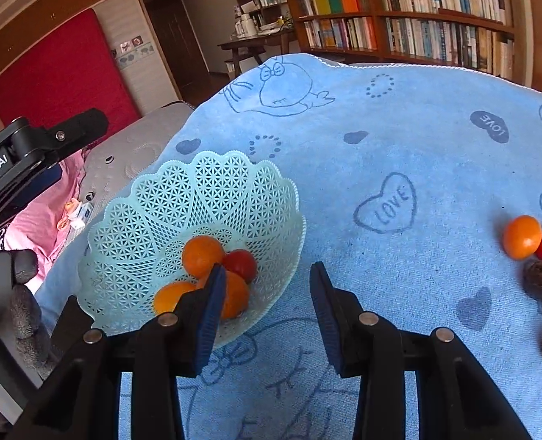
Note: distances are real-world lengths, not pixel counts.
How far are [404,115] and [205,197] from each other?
0.299m

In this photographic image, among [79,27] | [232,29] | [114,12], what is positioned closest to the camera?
[79,27]

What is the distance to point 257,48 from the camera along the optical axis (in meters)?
2.673

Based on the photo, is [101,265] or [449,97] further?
[449,97]

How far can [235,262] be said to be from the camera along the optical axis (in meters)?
0.211

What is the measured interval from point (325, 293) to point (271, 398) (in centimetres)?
11.2

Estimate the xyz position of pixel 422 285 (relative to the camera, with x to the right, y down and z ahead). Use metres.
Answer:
(0.117, 0.053, 0.174)

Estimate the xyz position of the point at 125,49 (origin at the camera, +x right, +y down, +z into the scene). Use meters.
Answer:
(-1.948, -2.229, 2.514)

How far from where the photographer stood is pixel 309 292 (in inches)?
7.91

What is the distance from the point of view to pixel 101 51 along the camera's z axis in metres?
2.142

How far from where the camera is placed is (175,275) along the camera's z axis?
9.46 inches

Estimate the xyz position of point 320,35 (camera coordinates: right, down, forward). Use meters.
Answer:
(0.375, -1.357, 1.557)

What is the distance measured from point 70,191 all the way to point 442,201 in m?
1.915

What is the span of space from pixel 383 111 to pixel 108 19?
372.4 centimetres

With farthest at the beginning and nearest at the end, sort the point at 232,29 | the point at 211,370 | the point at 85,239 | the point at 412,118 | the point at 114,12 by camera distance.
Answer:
1. the point at 232,29
2. the point at 114,12
3. the point at 412,118
4. the point at 85,239
5. the point at 211,370

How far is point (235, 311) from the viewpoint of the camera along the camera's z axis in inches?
7.08

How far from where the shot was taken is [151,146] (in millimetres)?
1486

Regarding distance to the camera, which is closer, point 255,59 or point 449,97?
point 449,97

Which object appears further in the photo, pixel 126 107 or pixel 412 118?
pixel 126 107

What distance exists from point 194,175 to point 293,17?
1.992m

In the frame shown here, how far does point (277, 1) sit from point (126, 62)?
217.8 centimetres

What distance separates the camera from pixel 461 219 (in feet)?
0.642

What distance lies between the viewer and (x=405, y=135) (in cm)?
29.1
